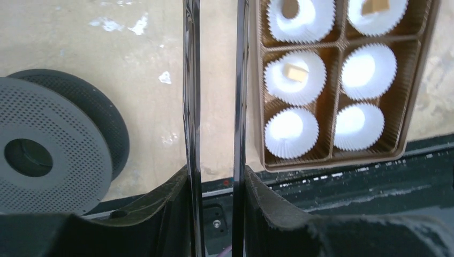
Along the gripper's pointing direction, would the grey perforated spool at (42, 119) lie beyond a 25 cm advance? True or false?

False

Which way should I jog the tool to line it up with the grey perforated spool at (42, 119), left or right? Answer in a sentence.

To center on the grey perforated spool at (42, 119), the arm must translate left.

